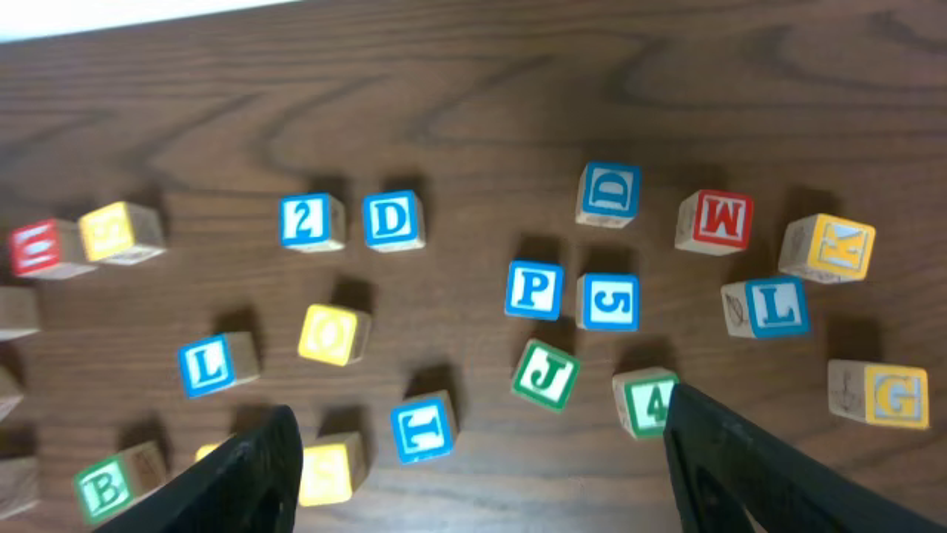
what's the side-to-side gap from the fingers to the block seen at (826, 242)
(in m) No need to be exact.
Laterally, the block seen at (826, 242) lies away from the gripper tips by 0.19 meters to the right.
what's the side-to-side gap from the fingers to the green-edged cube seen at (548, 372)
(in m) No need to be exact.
Laterally, the green-edged cube seen at (548, 372) lies away from the gripper tips by 0.04 meters to the right.
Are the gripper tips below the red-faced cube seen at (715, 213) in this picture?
Yes.
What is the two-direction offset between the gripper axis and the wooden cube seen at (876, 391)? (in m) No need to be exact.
The alignment correction needed for the wooden cube seen at (876, 391) in the gripper's frame is 0.21 meters to the right and 0.09 meters down.
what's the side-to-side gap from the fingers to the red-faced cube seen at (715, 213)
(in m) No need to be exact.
Laterally, the red-faced cube seen at (715, 213) lies away from the gripper tips by 0.14 meters to the right.
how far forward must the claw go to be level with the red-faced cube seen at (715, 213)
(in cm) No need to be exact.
Along where the gripper points, the separation between its tips and the red-faced cube seen at (715, 213) is 18 centimeters.
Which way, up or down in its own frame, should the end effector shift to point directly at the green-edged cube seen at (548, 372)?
In the gripper's frame, the vertical direction toward the green-edged cube seen at (548, 372) is down.
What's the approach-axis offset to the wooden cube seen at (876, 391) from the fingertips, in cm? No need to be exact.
The wooden cube seen at (876, 391) lies ahead of the gripper tips, along the gripper axis, by 13 centimeters.
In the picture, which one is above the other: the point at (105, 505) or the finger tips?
In the picture, the finger tips are above the point at (105, 505).
